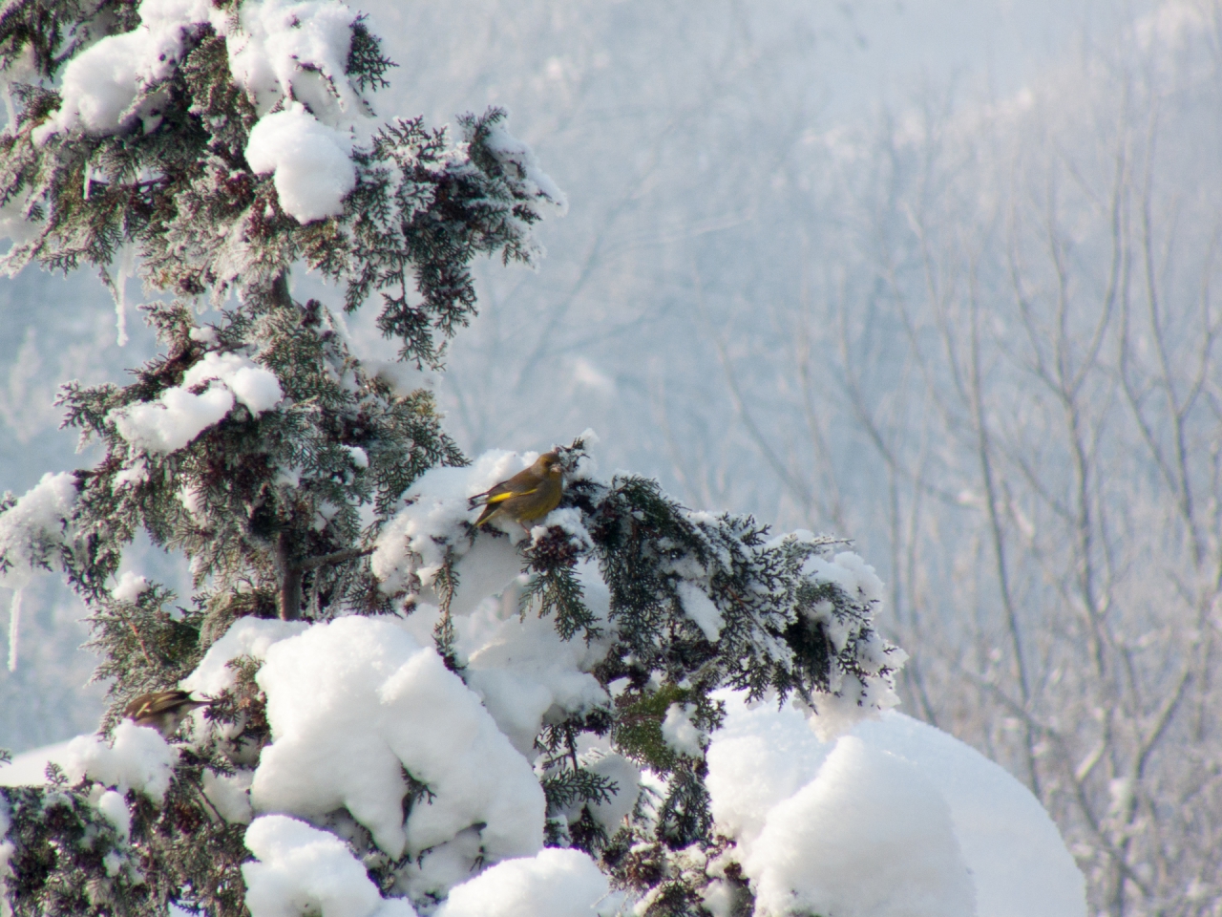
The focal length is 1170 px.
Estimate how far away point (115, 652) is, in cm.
181.2
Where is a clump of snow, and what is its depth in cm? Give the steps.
Position in the image: (387, 734)
Edge pixels: (262, 668), (540, 832)
Apparent size = sqrt((540 - 262)**2 + (832 - 668)**2) = 323 px
Physical size ~ 38.8 cm
Distance from the camera = focal length * physical size / apparent size = 1170 * 38.8 / 323 = 140.5 cm
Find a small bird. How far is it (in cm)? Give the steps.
Position in the image: (524, 493)
Edge pixels: (475, 520), (563, 471)
Apparent size = sqrt((563 - 475)**2 + (520 - 471)**2) = 101 px
Physical size ~ 12.8 cm
Distance from the camera = focal length * physical size / apparent size = 1170 * 12.8 / 101 = 148.3 cm
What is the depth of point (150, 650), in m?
1.797
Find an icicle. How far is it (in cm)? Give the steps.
Position in the image: (122, 291)
Edge pixels: (118, 345), (127, 245)
Apparent size = sqrt((127 - 118)**2 + (345 - 245)**2) = 100 px
Physical size ~ 15.5 cm
Distance from the camera = focal length * physical size / apparent size = 1170 * 15.5 / 100 = 181.3 cm
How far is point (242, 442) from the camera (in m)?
1.484
